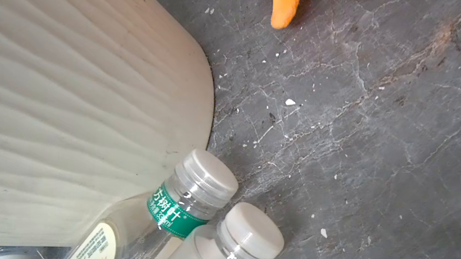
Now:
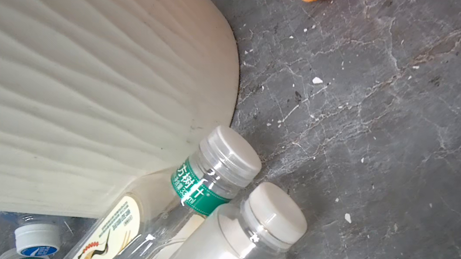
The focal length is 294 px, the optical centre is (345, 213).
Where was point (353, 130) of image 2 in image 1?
[326, 148]
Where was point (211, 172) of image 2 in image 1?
[187, 194]
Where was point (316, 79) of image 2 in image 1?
[288, 101]
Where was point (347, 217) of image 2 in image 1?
[323, 232]
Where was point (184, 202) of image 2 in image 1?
[160, 225]
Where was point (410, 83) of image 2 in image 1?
[377, 103]
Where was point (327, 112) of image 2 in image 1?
[301, 132]
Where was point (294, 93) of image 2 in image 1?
[268, 115]
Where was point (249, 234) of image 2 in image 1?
[226, 254]
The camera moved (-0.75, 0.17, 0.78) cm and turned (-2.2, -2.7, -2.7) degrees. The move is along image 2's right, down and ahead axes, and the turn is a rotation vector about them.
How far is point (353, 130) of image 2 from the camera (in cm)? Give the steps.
In image 1: (326, 148)
Lens distortion: small, but non-square pixels can throw off triangulation
Estimated depth ≈ 20.7 cm
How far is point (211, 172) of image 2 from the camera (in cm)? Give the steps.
In image 1: (187, 194)
Lens distortion: small
Corrected for the turn = (187, 194) rotated by (2.2, 2.7, 2.7) degrees = (205, 176)
Parallax in x = 205 - 211 = -6 px, too small to triangulate
Estimated depth ≈ 19.5 cm
